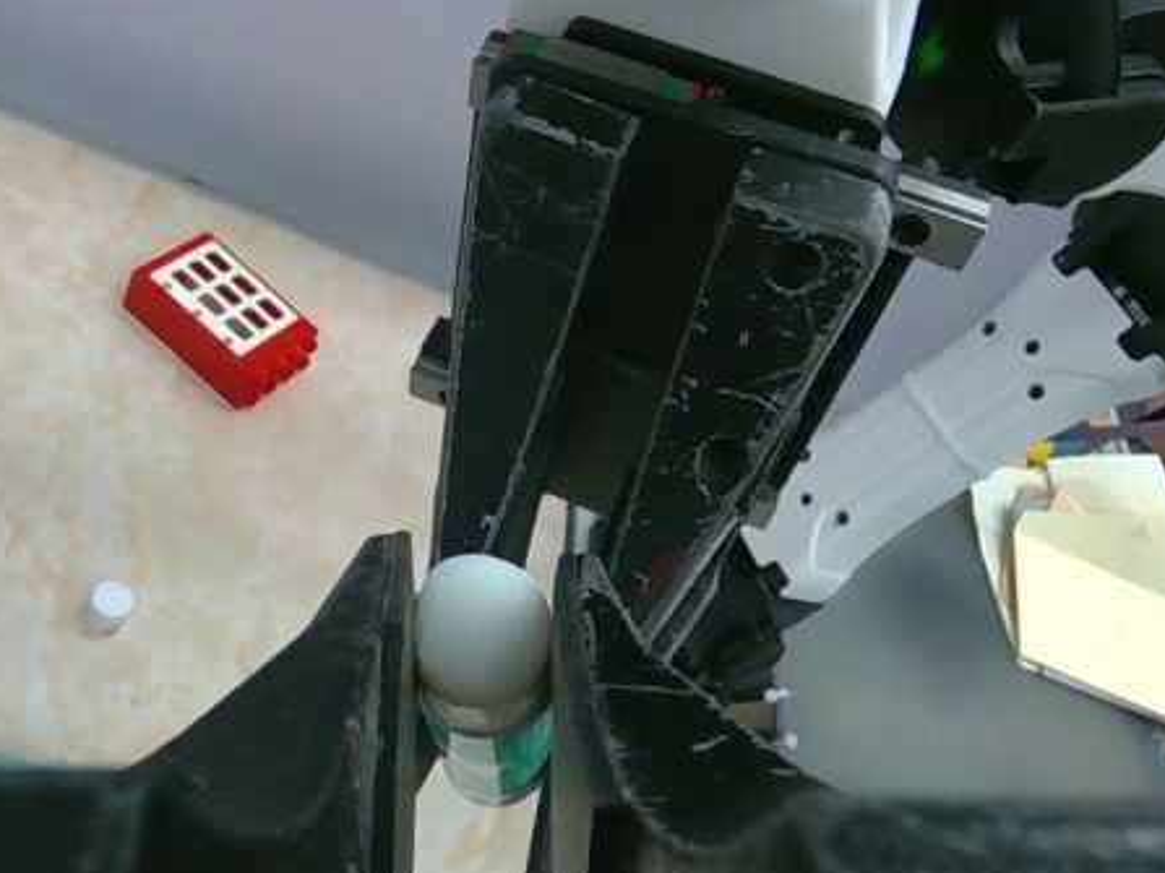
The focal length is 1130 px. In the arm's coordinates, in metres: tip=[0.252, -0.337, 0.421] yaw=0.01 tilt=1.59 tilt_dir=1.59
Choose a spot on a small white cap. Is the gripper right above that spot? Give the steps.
Small white cap: pixel (115, 600)
Spot straight below the gripper: below the picture
Offset right in the picture: about -0.039 m
Offset up in the picture: about 0.213 m
Picture right, in the arm's axes = (cos(yaw), sin(yaw)) = (cos(0.01), sin(0.01)) = (1.000, 0.010)
Picture up, in the arm's axes = (-sin(yaw), cos(yaw)) = (-0.010, 1.000)
Move = offset right * picture right + offset up * picture up = -0.039 * (1.000, 0.010) + 0.213 * (-0.010, 1.000) = (-0.041, 0.213) m
New position = tip + move = (0.252, -0.337) + (-0.041, 0.213) = (0.211, -0.124) m
Length of the move = sqrt((-0.041)^2 + 0.213^2) = 0.217 m
Lined up (within 0.02 m)? 0.217 >= 0.02, so no
